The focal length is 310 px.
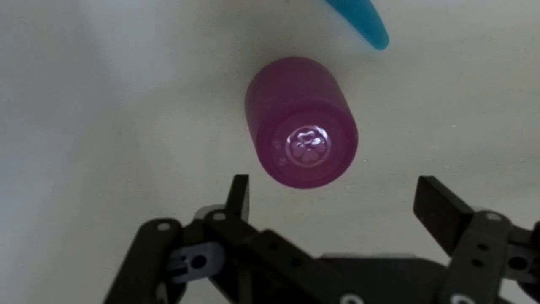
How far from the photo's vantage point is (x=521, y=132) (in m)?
0.26

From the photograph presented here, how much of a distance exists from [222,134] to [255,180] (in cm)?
5.1

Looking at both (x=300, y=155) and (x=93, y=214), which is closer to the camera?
(x=300, y=155)

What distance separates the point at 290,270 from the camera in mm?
81

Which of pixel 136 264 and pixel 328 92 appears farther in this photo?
pixel 328 92

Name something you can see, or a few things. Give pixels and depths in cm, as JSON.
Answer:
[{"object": "cup", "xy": [305, 144], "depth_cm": 15.8}]

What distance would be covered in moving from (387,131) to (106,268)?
301 mm

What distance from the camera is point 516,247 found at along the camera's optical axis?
111 millimetres

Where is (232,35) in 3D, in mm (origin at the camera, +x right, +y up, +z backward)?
(-29, 85, -223)

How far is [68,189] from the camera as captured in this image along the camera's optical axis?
10.78 inches

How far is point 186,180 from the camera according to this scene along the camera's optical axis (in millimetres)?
273

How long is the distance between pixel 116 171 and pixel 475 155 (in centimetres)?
31.3

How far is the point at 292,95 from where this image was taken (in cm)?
16.0

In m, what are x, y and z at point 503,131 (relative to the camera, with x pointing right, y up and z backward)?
(0.195, 0.018, -0.262)

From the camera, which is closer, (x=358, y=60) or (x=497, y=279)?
(x=497, y=279)

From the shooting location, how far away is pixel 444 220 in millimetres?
134

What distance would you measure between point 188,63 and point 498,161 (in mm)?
276

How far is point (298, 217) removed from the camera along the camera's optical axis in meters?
0.29
